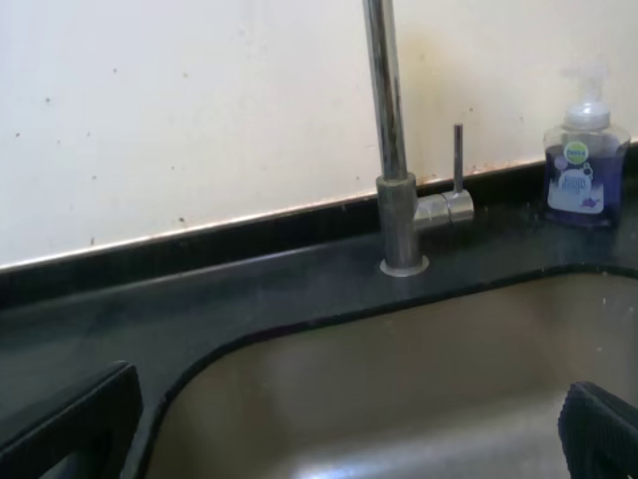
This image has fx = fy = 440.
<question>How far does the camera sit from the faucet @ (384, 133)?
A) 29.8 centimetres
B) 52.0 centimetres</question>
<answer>A)</answer>
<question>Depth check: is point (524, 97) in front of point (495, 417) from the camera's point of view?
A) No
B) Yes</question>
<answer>A)</answer>
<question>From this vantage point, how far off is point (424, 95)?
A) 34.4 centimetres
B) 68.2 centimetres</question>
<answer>A)</answer>
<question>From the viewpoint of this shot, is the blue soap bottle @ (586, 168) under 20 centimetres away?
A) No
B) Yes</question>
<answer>A)</answer>
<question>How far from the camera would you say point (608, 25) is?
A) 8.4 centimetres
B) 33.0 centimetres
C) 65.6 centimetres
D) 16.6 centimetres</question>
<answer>B)</answer>
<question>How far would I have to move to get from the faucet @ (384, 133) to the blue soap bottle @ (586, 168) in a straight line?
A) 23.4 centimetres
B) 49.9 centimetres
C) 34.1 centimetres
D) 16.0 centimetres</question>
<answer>D)</answer>
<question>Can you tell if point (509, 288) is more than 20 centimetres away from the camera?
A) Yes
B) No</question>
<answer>A)</answer>
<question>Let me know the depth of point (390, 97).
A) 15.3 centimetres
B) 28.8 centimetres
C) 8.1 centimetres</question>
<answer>B)</answer>
